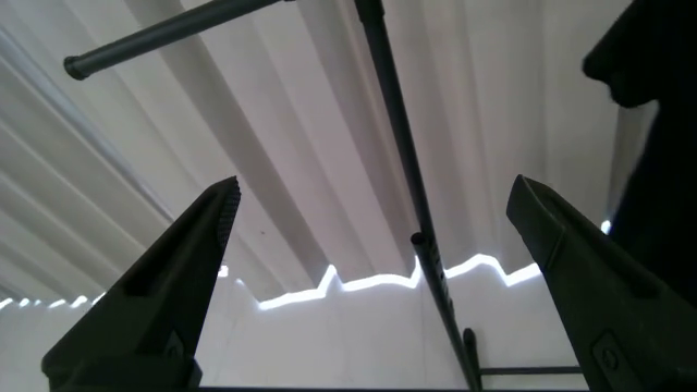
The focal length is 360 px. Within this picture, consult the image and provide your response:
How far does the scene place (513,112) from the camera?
84.7 centimetres

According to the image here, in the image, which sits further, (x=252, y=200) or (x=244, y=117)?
(x=252, y=200)

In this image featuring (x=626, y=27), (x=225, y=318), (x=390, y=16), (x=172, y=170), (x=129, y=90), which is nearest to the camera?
(x=626, y=27)

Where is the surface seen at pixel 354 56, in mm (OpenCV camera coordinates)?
(26, -318, 798)

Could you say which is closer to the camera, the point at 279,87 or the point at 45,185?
the point at 279,87

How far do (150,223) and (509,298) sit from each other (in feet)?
4.403

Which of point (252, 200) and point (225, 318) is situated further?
point (225, 318)

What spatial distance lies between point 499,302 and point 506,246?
7.29 inches

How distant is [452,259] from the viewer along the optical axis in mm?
1253

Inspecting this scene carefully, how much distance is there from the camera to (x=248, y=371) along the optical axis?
1.246 meters

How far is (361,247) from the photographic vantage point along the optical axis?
1.271 m

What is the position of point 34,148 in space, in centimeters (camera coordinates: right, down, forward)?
(-100.1, -15.7, 114.6)

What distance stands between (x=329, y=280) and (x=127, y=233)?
84.1 cm

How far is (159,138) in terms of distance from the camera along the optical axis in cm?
98.9

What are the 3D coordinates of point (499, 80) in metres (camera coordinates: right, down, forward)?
(0.354, -0.264, 0.796)

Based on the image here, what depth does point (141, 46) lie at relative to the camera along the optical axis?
0.344 m

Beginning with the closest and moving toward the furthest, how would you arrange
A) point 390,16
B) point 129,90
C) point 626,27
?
1. point 626,27
2. point 390,16
3. point 129,90

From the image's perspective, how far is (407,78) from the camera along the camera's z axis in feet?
2.726

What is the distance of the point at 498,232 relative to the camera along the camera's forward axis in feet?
3.584

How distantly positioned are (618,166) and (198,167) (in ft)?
3.807

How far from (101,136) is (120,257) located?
700 millimetres

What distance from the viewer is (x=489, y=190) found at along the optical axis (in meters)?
1.009

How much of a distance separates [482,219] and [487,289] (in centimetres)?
25.8
